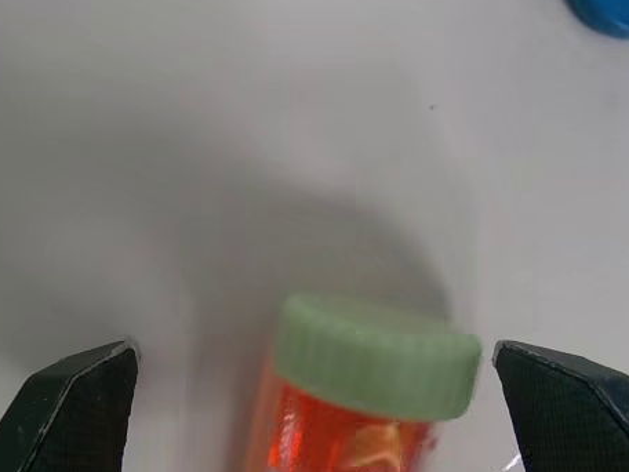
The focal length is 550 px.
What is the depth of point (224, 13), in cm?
8.9
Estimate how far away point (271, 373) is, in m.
0.10
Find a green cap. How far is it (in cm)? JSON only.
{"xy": [373, 359], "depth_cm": 8.3}
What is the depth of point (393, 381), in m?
0.08
